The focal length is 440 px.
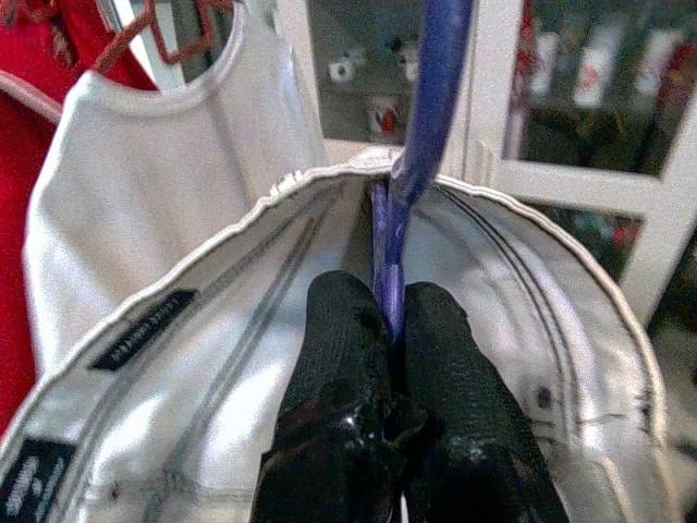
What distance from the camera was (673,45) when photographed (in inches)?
26.20

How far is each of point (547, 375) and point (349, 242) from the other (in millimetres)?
67

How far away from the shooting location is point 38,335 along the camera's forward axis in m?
0.266

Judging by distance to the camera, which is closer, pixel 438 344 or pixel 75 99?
pixel 438 344

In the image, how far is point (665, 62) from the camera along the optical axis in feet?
2.227

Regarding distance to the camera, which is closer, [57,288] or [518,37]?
[57,288]

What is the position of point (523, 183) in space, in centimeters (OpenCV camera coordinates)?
(30.9, -13.0, 78.6)

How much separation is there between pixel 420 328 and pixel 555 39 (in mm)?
814

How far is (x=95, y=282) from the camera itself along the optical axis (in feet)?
0.938

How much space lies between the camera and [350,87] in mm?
914

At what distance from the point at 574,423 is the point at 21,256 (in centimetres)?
30.0

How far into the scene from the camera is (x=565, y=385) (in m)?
0.121

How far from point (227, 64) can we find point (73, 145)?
16.1 cm

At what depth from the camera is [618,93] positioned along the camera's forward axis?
723 millimetres

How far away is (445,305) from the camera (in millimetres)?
83

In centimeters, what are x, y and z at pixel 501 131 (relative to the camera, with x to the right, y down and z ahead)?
(26.1, -21.4, 75.7)

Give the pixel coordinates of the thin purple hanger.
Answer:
(426, 121)

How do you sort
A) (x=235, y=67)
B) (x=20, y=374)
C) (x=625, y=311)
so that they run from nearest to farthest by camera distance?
(x=625, y=311), (x=20, y=374), (x=235, y=67)
